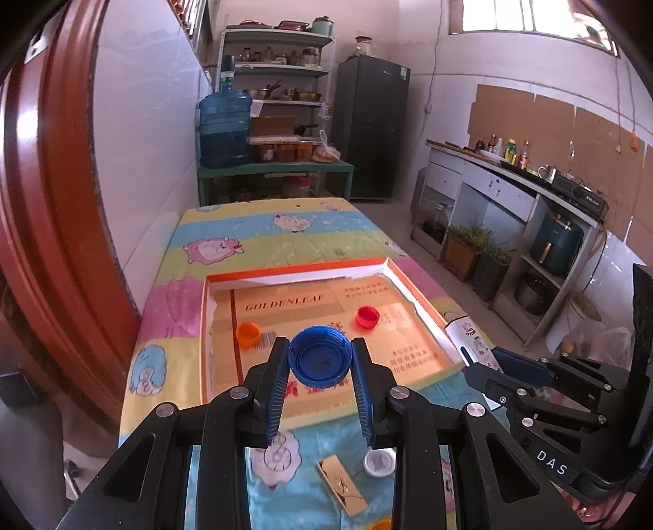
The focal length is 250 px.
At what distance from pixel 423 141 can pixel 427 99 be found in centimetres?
46.0

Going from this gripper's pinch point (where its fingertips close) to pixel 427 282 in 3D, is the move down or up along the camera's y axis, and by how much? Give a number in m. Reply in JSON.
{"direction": "up", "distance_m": 0.029}

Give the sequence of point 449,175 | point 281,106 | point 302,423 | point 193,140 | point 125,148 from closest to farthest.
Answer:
1. point 302,423
2. point 125,148
3. point 193,140
4. point 449,175
5. point 281,106

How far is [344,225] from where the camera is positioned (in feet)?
1.987

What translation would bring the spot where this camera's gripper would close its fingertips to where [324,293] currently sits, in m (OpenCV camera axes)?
(0.004, -0.014, 0.250)

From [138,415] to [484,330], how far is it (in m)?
1.366

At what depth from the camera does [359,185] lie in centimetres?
231.5

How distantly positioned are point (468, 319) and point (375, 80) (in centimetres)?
236.1

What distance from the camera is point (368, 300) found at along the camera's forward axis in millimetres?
373

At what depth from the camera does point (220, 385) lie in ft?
0.771

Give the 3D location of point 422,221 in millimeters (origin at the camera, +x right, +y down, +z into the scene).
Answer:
(747, -431, 1733)

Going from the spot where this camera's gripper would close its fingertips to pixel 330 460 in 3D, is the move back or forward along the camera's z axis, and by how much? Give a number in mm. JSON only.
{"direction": "forward", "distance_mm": 45}

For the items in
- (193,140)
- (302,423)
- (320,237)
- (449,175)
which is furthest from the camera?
(449,175)

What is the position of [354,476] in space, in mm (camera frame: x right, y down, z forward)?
(30, 177, 174)

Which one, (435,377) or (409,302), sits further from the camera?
(409,302)

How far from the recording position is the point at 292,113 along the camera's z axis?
2034 mm

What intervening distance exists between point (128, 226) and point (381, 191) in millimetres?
2471

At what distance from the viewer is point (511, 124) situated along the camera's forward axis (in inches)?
45.22

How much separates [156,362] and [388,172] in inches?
100.29

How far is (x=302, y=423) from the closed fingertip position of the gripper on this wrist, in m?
0.122

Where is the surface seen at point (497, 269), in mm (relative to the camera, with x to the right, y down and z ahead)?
(953, -54, 1126)

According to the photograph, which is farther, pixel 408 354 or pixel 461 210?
pixel 461 210

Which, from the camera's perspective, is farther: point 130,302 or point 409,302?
point 409,302

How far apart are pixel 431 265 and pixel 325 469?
1.560 meters

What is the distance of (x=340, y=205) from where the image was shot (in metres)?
0.730

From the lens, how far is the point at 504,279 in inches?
43.12

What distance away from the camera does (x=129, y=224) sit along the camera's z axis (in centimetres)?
28.6
